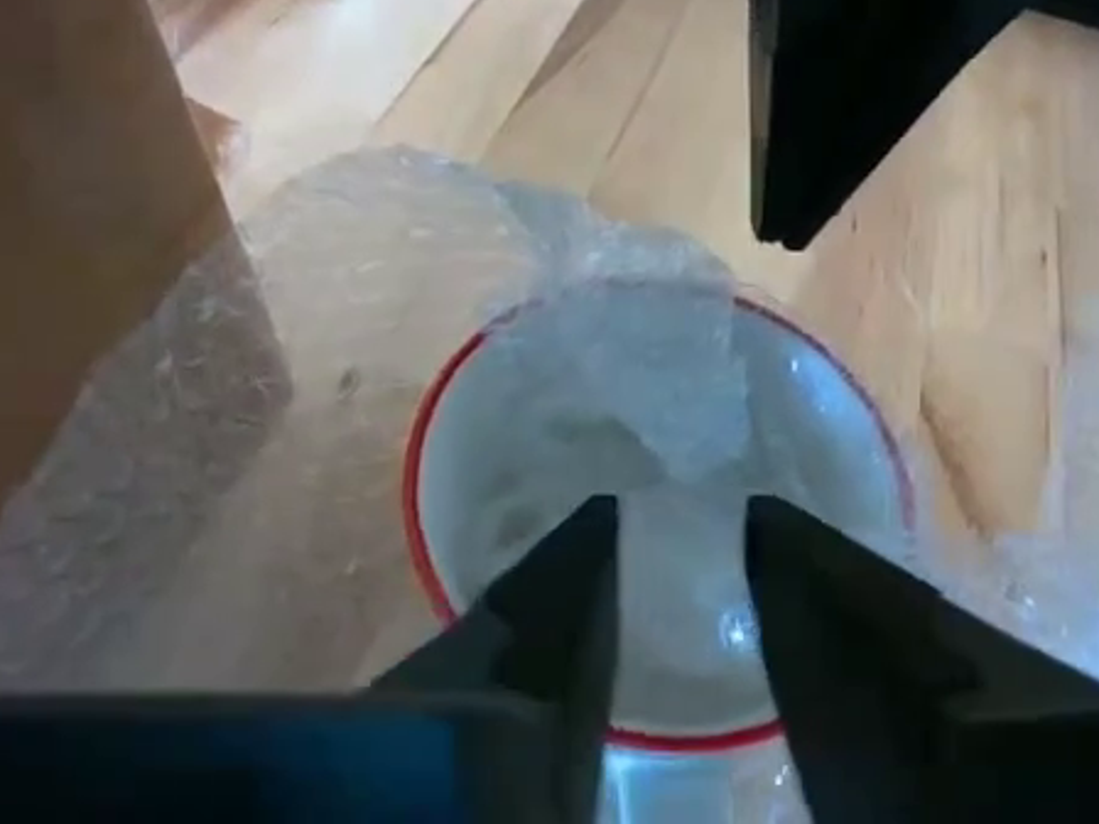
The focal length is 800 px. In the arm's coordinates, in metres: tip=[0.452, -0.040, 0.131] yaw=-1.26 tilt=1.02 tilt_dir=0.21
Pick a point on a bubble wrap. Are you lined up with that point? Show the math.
Bubble wrap: pixel (190, 481)
Going straight down, the gripper lands at: (577, 752)
Gap right in the picture: about -0.115 m
Gap up in the picture: about 0.067 m
Picture right, in the arm's axes = (cos(yaw), sin(yaw)) = (cos(-1.26), sin(-1.26)) = (0.306, -0.952)
Picture up, in the arm's axes = (-sin(yaw), cos(yaw)) = (0.952, 0.306)
Move = gap right * picture right + gap up * picture up = -0.115 * (0.306, -0.952) + 0.067 * (0.952, 0.306) = (0.029, 0.130) m
New position = tip + move = (0.452, -0.040) + (0.029, 0.130) = (0.481, 0.090) m
Distance to move = sqrt(0.029^2 + 0.130^2) = 0.133 m
Lined up (within 0.02 m)? 0.133 >= 0.02, so no
